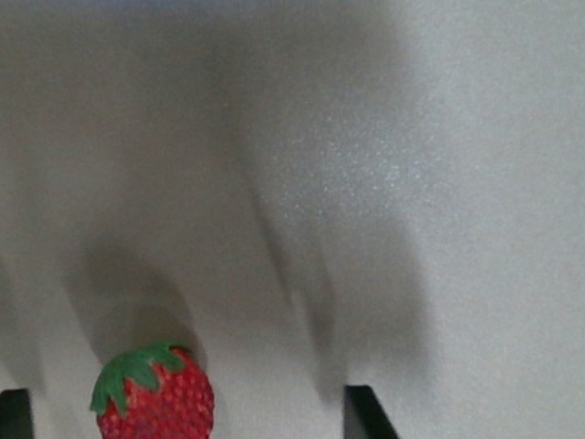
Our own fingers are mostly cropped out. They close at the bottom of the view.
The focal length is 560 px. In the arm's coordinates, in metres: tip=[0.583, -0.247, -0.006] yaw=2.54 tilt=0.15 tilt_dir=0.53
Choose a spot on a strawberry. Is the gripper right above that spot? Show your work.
Strawberry: at (154, 394)
Spot straight below the gripper: (189, 430)
Gap right in the image ≈ -0.006 m
Gap up in the image ≈ 0.024 m
Image right, in the arm's axes = (cos(yaw), sin(yaw)) = (cos(2.54), sin(2.54)) = (-0.824, 0.566)
Image up, in the arm's axes = (-sin(yaw), cos(yaw)) = (-0.566, -0.824)
Move = gap right · image right + gap up · image up = -0.006 · (-0.824, 0.566) + 0.024 · (-0.566, -0.824) = (-0.009, -0.023) m
Goal = tip + move = (0.583, -0.247) + (-0.009, -0.023) = (0.574, -0.270) m
Distance to move = √((-0.009)² + (-0.023)²) = 0.025 m
Lined up (within 0.02 m)? 0.025 ≥ 0.02, so no
